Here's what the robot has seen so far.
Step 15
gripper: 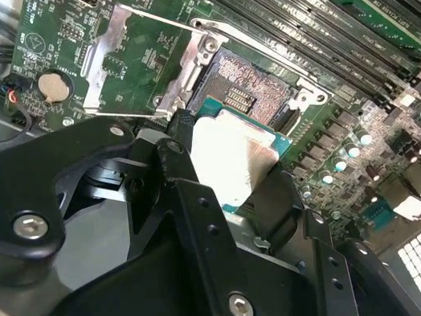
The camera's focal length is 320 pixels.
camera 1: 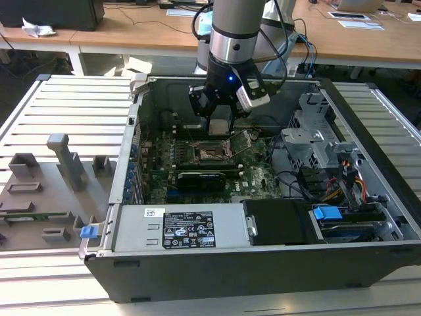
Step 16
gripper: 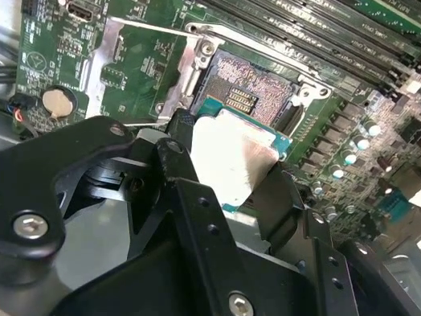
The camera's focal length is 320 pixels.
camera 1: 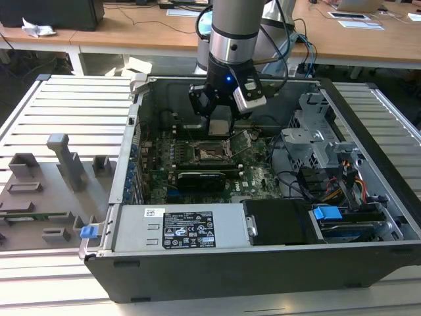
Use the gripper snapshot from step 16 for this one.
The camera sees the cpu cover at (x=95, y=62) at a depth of 20.5 centimeters.
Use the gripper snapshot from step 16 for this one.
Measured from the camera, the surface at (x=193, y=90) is 20.9 centimeters away.
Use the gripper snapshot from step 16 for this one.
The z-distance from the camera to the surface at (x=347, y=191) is 25.9 centimeters.
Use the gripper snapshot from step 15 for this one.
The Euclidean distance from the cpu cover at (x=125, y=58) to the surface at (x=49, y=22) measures 4.9 centimeters.
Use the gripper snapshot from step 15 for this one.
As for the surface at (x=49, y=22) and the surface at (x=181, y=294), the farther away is the surface at (x=49, y=22).
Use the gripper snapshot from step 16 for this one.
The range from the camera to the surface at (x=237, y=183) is 15.3 centimeters.
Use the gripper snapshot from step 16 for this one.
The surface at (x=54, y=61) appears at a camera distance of 20.4 centimeters.
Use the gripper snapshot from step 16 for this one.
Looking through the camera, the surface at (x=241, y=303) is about 6.2 centimeters away.
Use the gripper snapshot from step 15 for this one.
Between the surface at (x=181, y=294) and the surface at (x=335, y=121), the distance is 19.2 centimeters.
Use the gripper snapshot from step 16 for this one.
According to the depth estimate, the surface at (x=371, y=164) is 24.4 centimeters from the camera.
